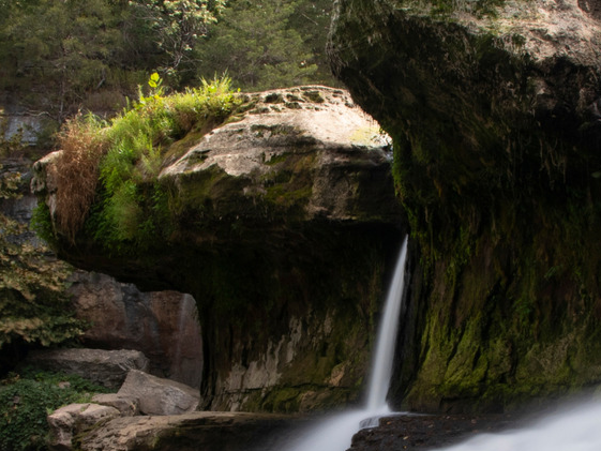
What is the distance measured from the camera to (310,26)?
2698 cm

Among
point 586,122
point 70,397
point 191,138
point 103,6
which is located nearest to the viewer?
point 586,122

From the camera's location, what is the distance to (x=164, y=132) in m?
13.6

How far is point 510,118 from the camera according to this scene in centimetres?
813

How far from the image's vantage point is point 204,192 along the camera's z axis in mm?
12012

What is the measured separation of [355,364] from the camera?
12137mm

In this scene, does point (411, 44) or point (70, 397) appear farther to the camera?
point (70, 397)

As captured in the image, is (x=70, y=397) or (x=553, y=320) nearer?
(x=553, y=320)

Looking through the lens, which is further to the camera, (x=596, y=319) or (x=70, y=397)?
(x=70, y=397)

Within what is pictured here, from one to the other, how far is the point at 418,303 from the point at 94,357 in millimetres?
13086

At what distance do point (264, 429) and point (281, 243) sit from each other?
248cm

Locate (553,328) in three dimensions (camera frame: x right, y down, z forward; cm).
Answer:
(222, 90, 924)

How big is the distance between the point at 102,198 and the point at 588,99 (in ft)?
25.2

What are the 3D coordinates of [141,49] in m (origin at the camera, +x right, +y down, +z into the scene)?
(-4.13, -4.62, 28.60)

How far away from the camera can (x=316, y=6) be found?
2736 cm

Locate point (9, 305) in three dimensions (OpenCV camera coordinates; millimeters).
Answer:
(-5849, 1624, 22191)

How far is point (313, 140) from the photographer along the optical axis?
38.0 feet

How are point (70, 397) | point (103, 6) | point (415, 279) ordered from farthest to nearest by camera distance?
1. point (103, 6)
2. point (70, 397)
3. point (415, 279)

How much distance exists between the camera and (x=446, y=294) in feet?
34.6

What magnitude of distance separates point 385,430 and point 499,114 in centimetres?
261

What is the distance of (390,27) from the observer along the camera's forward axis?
27.6 ft

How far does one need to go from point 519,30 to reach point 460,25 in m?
0.46

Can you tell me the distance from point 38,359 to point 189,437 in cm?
1296
